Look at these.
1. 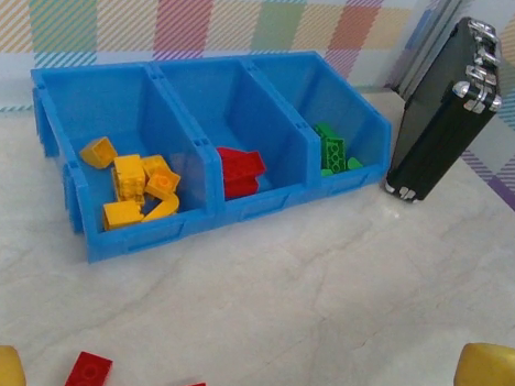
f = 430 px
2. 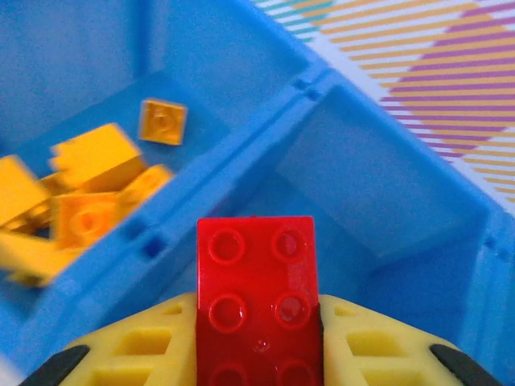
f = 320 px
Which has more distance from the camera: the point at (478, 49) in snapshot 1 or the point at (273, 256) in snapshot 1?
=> The point at (478, 49) in snapshot 1.
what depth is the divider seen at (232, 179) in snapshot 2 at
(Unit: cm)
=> 15.1 centimeters.
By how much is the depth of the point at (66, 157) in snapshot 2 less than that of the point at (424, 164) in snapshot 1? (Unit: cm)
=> 47.0 centimeters.
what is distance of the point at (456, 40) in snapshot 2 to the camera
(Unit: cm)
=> 23.4 centimeters.
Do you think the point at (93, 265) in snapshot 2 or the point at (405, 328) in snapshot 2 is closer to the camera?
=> The point at (405, 328) in snapshot 2.
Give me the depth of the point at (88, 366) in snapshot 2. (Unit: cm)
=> 5.7 centimeters.
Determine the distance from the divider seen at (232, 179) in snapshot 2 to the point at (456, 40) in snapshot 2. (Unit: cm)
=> 21.2 centimeters.
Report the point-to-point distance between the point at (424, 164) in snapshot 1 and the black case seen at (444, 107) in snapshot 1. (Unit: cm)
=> 9.3 centimeters.
